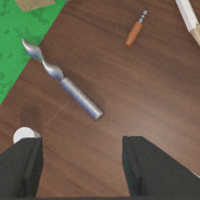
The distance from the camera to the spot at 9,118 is 27 cm.
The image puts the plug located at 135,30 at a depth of 27 cm.
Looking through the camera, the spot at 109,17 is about 28 cm away.
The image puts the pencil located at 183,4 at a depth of 26 cm.
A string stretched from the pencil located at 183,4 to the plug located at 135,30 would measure 5 cm.
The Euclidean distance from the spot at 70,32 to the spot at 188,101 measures 12 cm.
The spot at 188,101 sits 25 cm from the camera.
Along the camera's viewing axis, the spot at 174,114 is 25 cm out.
